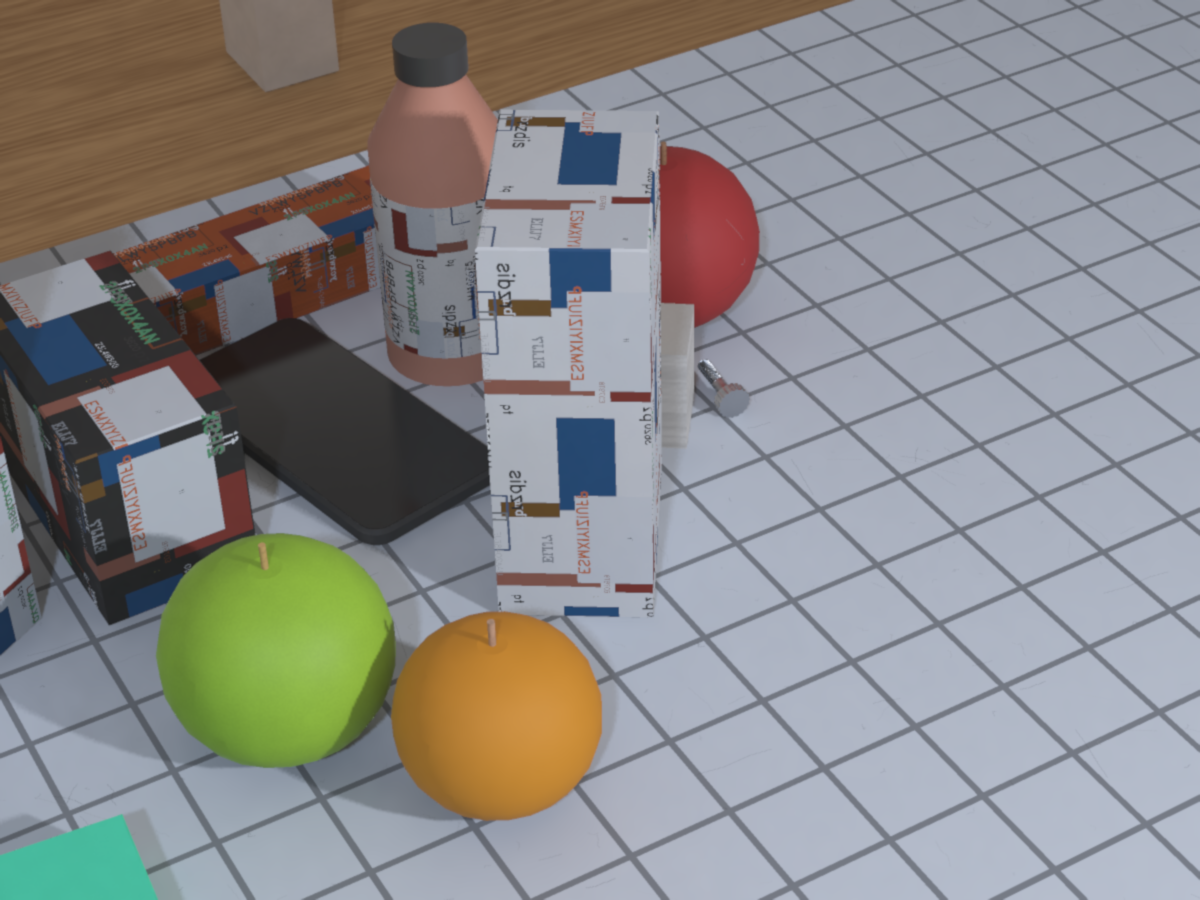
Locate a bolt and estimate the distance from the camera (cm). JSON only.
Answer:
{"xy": [727, 394], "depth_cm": 98.5}

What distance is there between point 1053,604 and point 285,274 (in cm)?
36.8

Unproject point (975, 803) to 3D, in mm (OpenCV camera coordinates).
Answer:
(130, 123, 819)

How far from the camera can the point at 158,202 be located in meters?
2.568

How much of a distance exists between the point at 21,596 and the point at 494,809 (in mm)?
218

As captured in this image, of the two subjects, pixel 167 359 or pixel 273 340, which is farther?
pixel 273 340

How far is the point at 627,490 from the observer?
0.858 m

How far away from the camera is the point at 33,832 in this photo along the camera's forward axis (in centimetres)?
81.8

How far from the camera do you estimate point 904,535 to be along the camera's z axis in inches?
36.67

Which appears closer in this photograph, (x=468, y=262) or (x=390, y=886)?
(x=390, y=886)

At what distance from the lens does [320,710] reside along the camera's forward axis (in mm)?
799

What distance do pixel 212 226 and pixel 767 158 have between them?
10.96 inches

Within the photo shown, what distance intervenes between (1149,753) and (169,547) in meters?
0.369

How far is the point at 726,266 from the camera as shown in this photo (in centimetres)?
100.2

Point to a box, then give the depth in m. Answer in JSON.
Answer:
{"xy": [117, 434], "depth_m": 0.862}

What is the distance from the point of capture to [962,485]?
0.955 meters

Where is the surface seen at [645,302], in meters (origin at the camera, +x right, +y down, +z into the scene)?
(0.016, -0.050, 0.806)

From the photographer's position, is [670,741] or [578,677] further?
[670,741]

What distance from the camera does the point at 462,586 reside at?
0.913 metres
